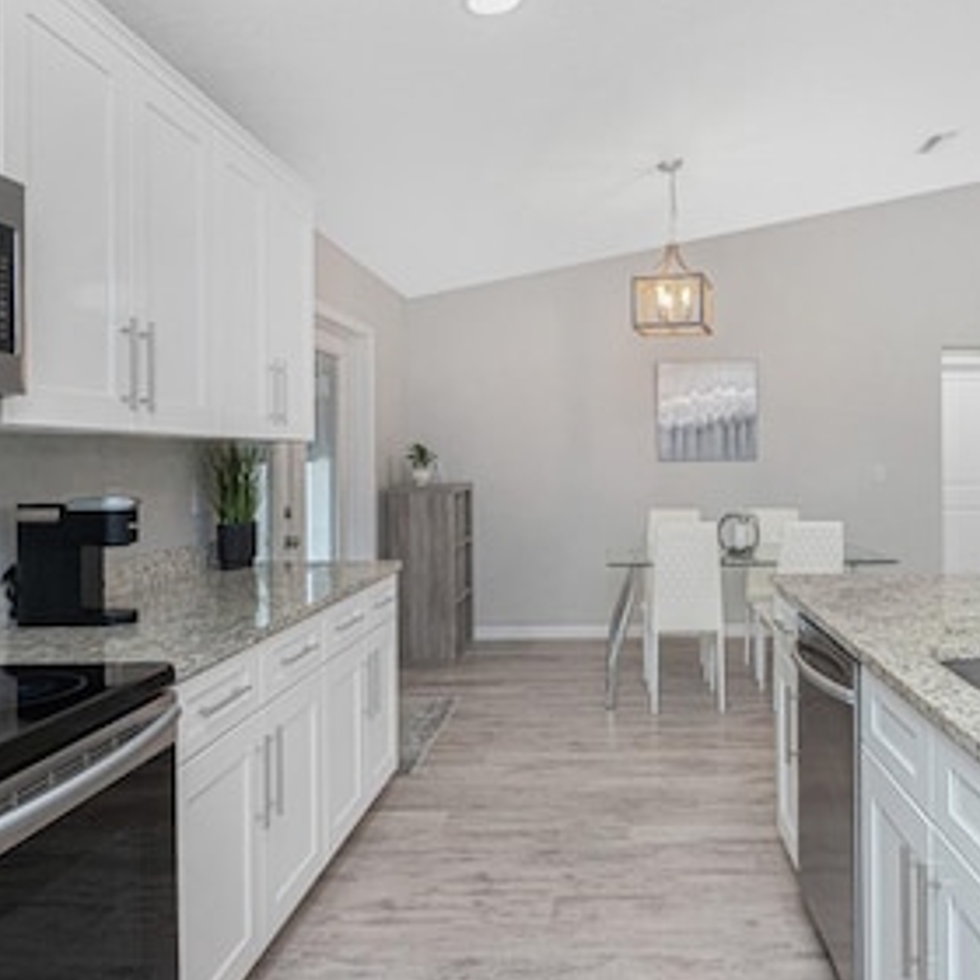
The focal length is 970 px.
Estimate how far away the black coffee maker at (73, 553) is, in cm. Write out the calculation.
Endpoints: (14, 533), (139, 533)
Physical size ≈ 28.3 cm
Apparent size = 139 - 14 = 125 px
Depth = focal length · physical size / apparent size = 970 · 28.3 / 125 = 219.6 cm
